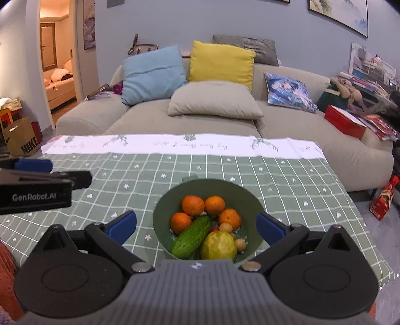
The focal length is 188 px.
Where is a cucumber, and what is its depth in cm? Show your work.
Position in the image: (191, 236)
Edges: (184, 229), (201, 244)
Span in the image = sqrt((201 - 184)**2 + (244 - 229)**2) = 23 px
True span ~ 3.6 cm
Depth = focal length * true span / span in the image = 188 * 3.6 / 23 = 29.4 cm
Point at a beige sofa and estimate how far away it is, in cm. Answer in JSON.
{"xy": [224, 120], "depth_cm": 82.7}
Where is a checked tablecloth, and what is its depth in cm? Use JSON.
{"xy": [274, 175], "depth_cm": 52.0}
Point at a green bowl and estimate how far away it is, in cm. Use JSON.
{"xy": [160, 224], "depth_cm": 31.3}
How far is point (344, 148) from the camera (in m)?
0.73
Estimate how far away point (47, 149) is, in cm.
65.1
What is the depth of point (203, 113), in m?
0.84
